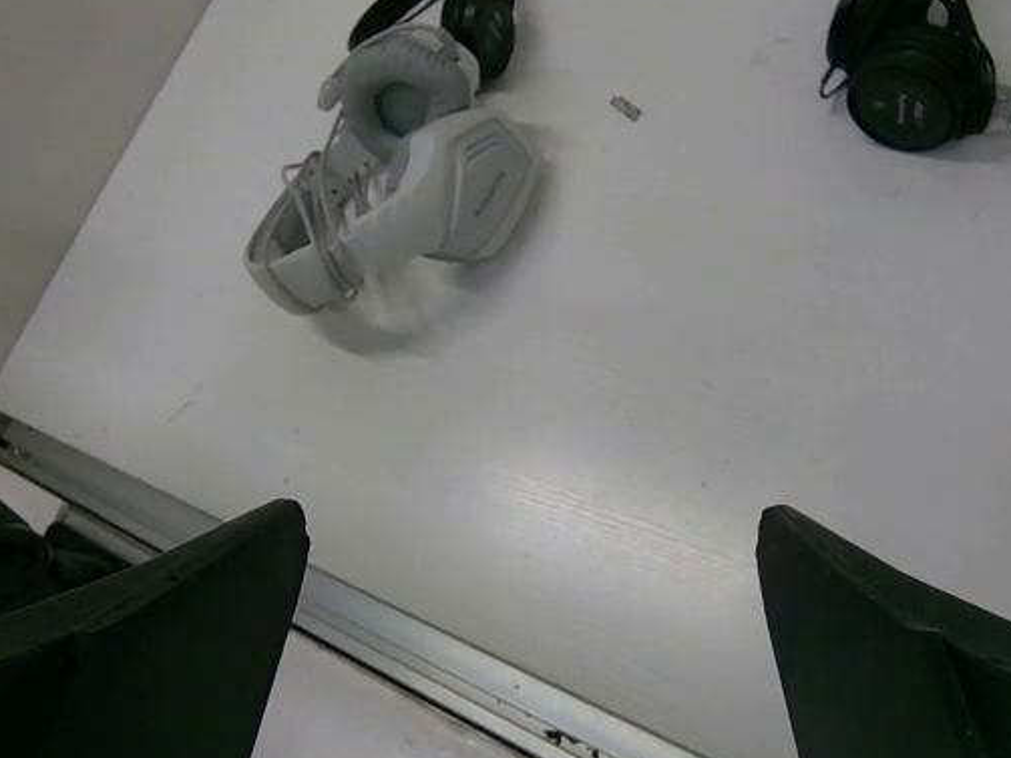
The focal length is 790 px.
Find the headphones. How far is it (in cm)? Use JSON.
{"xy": [423, 173], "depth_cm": 50.4}
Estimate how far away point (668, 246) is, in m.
0.520
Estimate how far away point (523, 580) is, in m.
0.480
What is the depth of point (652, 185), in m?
0.542
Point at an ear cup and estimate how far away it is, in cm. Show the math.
Location: (913, 83)
Endpoints: (849, 87), (971, 87)
Span in pixels = 971 − 849 = 122 px
Actual span ≈ 6.6 cm
Depth = focal length × actual span / span in pixels = 790 × 6.6 / 122 = 42.7 cm
